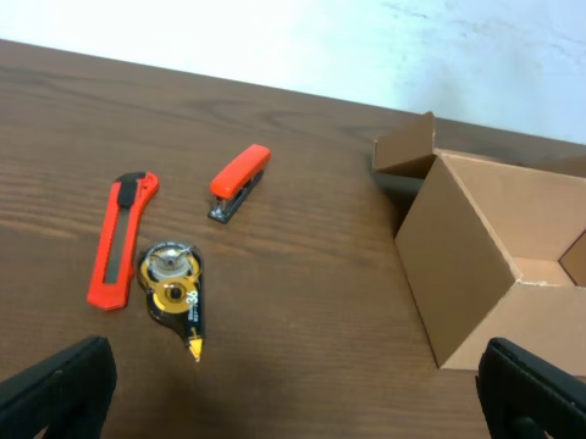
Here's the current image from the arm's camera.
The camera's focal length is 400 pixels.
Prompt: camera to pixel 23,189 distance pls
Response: The depth is 32.9cm.

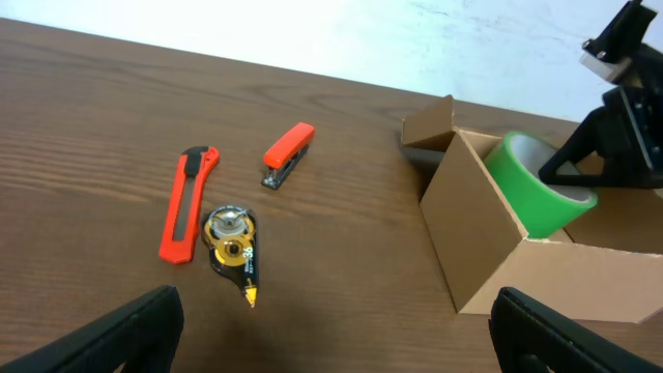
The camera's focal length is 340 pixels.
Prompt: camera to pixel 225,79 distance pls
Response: The depth is 50.9cm.

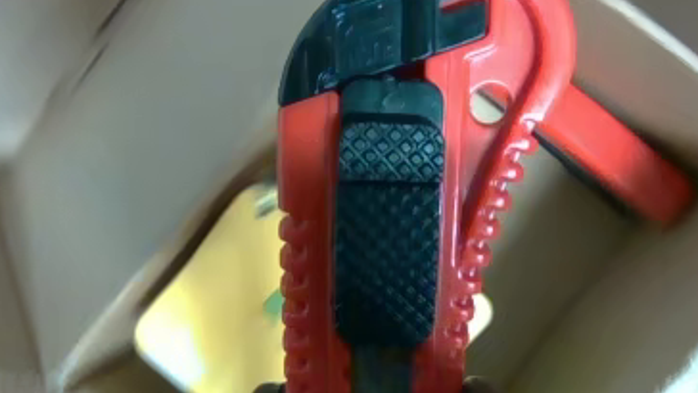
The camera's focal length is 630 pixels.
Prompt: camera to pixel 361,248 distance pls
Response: The depth is 7.8cm.

